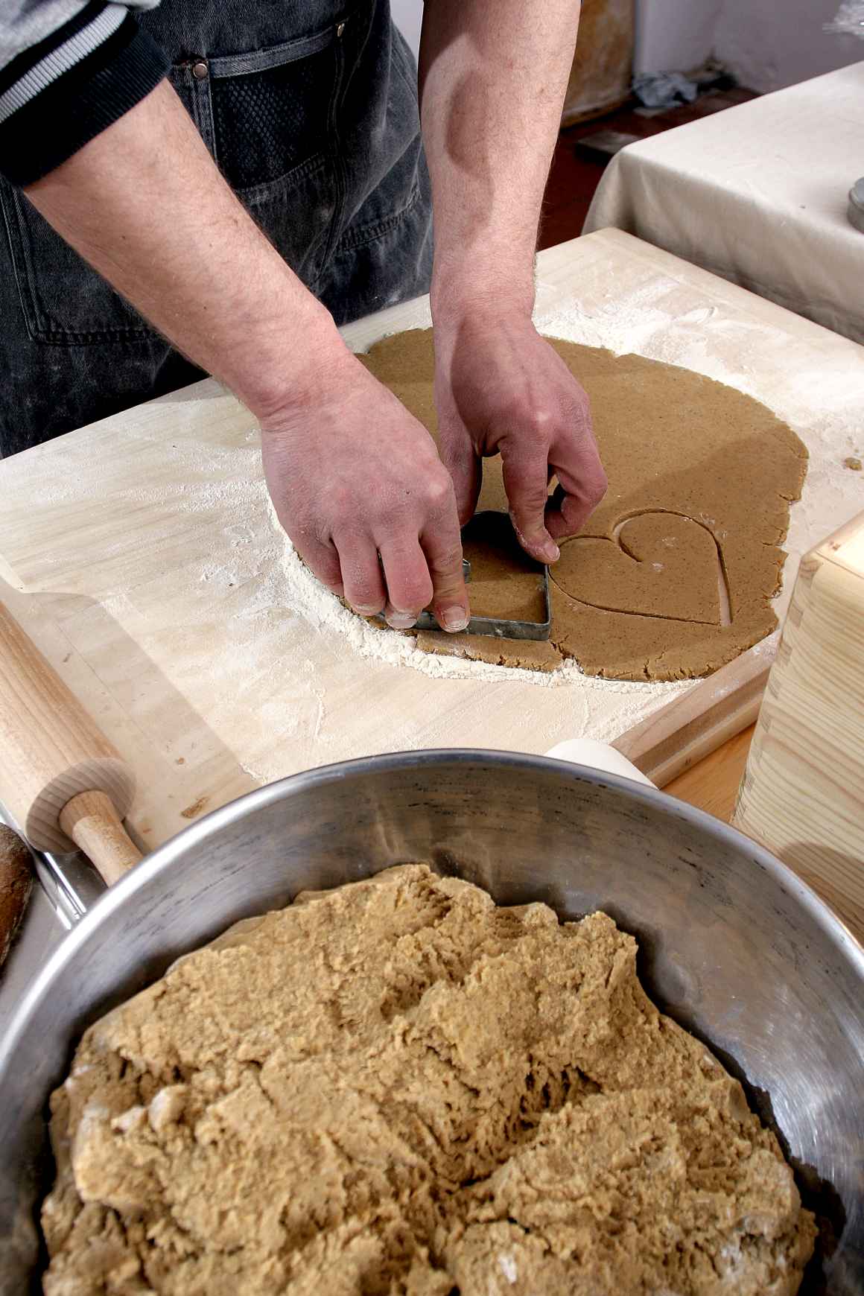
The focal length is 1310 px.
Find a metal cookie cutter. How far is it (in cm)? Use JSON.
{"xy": [499, 623], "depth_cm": 84.6}
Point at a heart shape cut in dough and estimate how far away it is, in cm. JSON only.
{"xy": [646, 569], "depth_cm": 90.0}
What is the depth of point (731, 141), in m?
1.260
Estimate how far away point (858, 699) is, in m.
0.555
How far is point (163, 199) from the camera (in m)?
0.707
